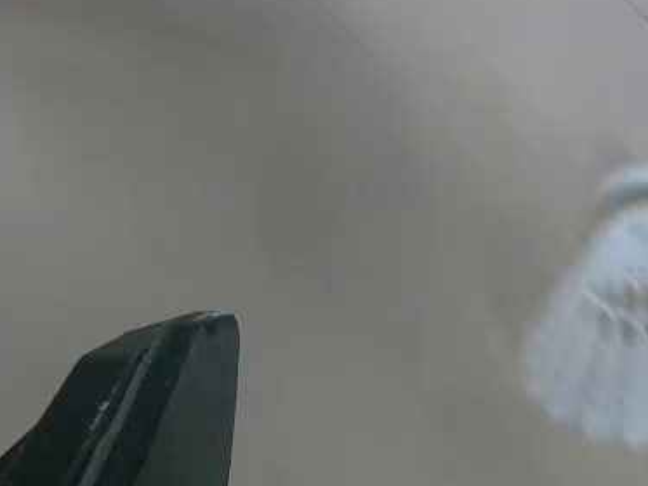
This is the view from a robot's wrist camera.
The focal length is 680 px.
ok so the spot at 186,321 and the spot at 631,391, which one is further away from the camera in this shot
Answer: The spot at 631,391
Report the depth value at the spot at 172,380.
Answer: 7.4 cm
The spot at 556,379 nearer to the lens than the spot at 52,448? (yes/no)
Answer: No
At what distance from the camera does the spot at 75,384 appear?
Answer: 7.2 cm
